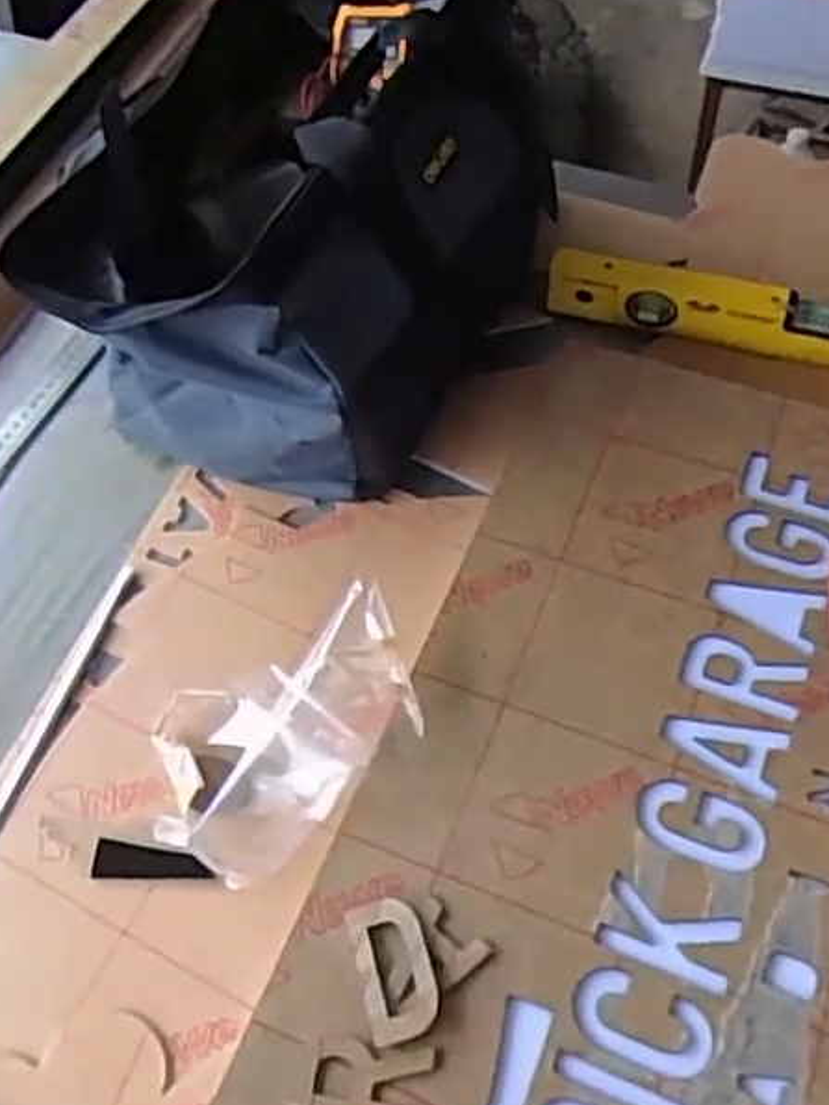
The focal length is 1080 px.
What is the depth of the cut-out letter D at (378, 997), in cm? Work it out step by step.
Endpoints: (380, 899), (411, 1040)
Real size ≈ 7.2 cm
Size in the image = √((411 − 380)² + (1040 − 899)²) = 144 px
Distance = focal length × real size ÷ size in the image = 1080 × 7.2 ÷ 144 = 54.0 cm
